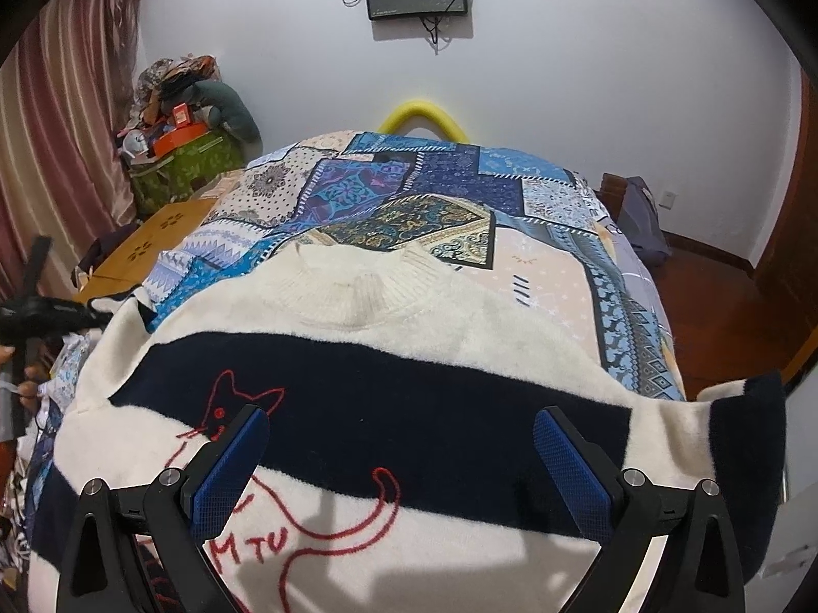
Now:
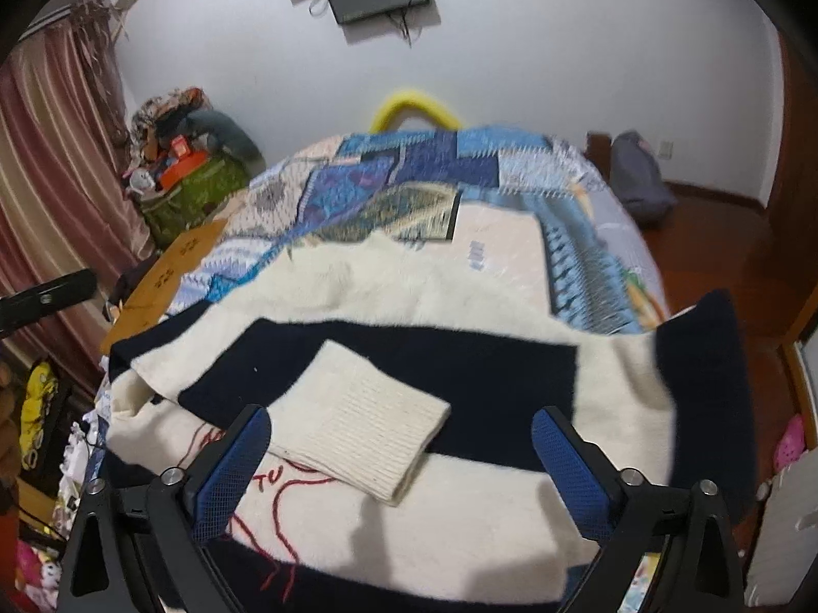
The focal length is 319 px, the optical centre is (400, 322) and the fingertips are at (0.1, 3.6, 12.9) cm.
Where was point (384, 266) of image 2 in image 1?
[424, 287]
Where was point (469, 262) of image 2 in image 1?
[515, 297]
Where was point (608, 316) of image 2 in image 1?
[652, 377]
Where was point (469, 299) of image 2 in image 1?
[524, 343]
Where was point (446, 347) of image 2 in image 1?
[496, 393]
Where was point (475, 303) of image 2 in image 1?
[530, 348]
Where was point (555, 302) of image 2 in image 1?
[605, 357]
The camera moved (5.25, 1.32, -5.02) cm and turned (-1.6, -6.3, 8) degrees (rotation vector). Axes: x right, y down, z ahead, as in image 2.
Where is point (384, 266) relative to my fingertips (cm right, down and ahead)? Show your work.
Match in image 1: (424, 287)
Lens distortion: small
Corrected for the turn = (424, 287) rotated by (1.6, 6.3, -8) degrees = (454, 272)
Disparity in x = 454 - 384 = 70 px
Pixels from centre = 454 - 400 = 54 px
Depth = (focal length · move right - pixels from centre · move ahead) / disparity = (319 · 5.25 - 54 · (-5.02)) / 70 = (1674.75 - (-271.08)) / 70 = 1945.83 / 70 = 27.8 cm
Right of the camera = (x - centre x) · depth / focal length = (384 - 400) · 27.8 / 319 = -1.4 cm
Down from the camera = (y - centre y) · depth / focal length = (266 - 322) · 27.8 / 319 = -4.9 cm
Offset = (right, down, depth) - fingertips = (-1.4, -4.9, 27.8) - (0.1, 3.6, 12.9) = (-1.5, -8.5, 14.9) cm
Between the fingers? no
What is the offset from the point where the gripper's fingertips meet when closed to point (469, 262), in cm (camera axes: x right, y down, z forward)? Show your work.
Match in image 1: (515, 297)
Lens distortion: small
Corrected for the turn = (515, 297) rotated by (1.6, 6.3, -8) degrees = (551, 268)
Disparity in x = 551 - 469 = 82 px
Pixels from centre = 551 - 400 = 151 px
Depth = (focal length · move right - pixels from centre · move ahead) / disparity = (319 · 5.25 - 151 · (-5.02)) / 82 = (1674.75 - (-758.02)) / 82 = 2432.77 / 82 = 29.7 cm
Right of the camera ≈ 6.6 cm
Down from the camera ≈ -5.7 cm
Offset = (right, down, depth) - fingertips = (6.6, -5.7, 29.7) - (0.1, 3.6, 12.9) = (6.5, -9.3, 16.8) cm
Between the fingers? no
